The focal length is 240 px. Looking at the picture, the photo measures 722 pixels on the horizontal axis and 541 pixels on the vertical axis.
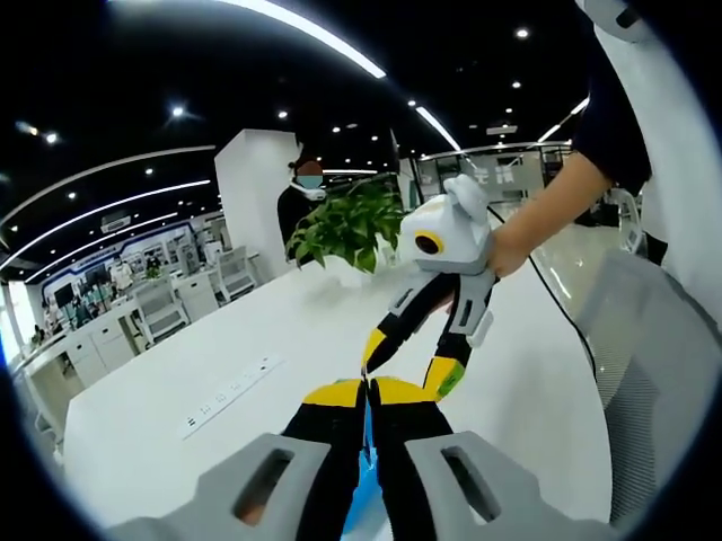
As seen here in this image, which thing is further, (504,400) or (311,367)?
(311,367)

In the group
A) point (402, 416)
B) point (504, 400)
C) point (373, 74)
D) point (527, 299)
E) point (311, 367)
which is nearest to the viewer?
point (402, 416)

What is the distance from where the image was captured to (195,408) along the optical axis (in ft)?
1.010

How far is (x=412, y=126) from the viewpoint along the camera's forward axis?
444.4 cm

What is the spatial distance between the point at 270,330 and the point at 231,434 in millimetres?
364

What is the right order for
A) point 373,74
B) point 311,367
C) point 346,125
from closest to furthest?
point 311,367 → point 373,74 → point 346,125

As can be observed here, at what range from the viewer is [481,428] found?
0.213m

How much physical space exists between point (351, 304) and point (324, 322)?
4.26 inches

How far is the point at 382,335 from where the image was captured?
9.19 inches

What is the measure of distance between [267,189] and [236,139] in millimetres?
1007

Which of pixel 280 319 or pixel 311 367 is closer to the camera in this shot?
pixel 311 367

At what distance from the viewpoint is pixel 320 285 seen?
0.912m

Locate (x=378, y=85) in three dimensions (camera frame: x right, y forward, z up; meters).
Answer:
(0.188, 2.747, 2.772)

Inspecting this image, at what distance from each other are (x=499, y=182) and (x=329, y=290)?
5756 millimetres

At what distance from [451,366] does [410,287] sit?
0.329 ft

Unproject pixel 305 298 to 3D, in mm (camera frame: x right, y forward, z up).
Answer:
(-211, 808, -94)

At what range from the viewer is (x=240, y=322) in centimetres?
69.7

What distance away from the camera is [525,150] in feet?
14.300

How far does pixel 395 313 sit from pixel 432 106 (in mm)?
4759

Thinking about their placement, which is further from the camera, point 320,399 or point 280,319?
point 280,319

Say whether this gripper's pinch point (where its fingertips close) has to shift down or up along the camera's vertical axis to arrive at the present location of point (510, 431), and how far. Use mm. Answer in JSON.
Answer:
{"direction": "down", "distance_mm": 129}

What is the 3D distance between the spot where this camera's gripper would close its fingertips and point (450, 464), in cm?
7.2

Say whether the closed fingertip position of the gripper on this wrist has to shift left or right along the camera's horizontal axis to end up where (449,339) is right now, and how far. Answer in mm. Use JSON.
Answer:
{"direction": "right", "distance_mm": 66}

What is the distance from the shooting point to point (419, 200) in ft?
6.705

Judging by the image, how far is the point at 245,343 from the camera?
551 mm

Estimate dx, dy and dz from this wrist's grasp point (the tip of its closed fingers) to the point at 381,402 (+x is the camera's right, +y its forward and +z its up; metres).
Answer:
(0.003, -0.033, 0.007)

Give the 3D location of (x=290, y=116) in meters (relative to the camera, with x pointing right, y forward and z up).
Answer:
(-1.202, 3.081, 2.467)
